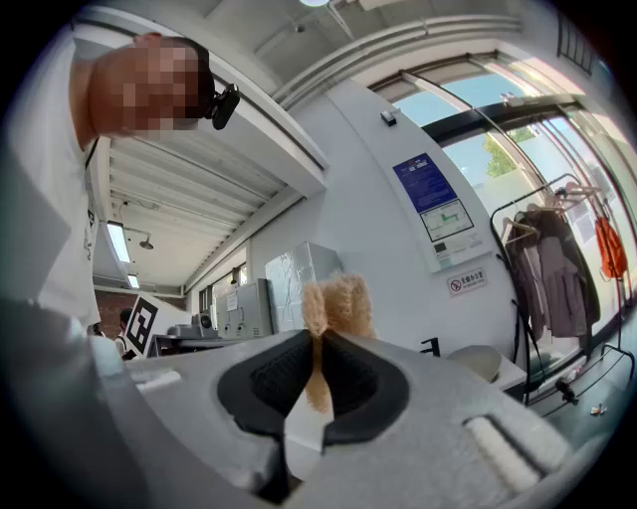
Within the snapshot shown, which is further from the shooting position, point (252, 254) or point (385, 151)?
point (252, 254)

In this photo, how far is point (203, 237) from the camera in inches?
83.65

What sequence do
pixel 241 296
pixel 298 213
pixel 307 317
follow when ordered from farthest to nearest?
pixel 298 213, pixel 241 296, pixel 307 317

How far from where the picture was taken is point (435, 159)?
864mm

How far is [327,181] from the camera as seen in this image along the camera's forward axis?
57.18 inches

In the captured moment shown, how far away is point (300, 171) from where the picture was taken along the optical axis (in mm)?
1189

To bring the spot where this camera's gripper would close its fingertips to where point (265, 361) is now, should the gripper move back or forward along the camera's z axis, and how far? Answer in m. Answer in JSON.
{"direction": "back", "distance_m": 0.045}

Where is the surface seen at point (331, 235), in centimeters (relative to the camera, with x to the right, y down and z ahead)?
(10.2, -17.1, 130.4)

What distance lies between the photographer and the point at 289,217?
168.0 centimetres

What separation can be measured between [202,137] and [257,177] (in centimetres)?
66.9

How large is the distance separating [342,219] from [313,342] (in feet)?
4.083

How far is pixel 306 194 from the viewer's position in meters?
1.469

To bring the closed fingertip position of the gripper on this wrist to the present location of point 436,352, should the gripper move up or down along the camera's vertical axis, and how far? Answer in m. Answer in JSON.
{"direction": "down", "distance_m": 0.509}

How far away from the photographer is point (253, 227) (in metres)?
1.896

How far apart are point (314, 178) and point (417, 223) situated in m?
0.950

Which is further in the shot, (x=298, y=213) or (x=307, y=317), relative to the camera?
(x=298, y=213)

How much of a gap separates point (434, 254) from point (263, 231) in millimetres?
1886

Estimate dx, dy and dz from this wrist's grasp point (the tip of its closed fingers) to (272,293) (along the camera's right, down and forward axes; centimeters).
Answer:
(-33.8, 22.9, 92.6)

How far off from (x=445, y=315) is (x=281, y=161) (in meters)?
1.584

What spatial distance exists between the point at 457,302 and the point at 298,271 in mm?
1011

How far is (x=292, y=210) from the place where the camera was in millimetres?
1672

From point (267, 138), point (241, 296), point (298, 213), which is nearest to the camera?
point (267, 138)

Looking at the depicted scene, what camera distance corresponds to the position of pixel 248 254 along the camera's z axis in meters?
2.011

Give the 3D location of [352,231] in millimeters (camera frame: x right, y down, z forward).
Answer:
(265, -192, 1200)

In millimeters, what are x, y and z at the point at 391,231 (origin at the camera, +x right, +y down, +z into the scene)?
(517, -170, 1022)

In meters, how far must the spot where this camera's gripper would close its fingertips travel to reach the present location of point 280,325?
0.976

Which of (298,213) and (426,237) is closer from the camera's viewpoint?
(426,237)
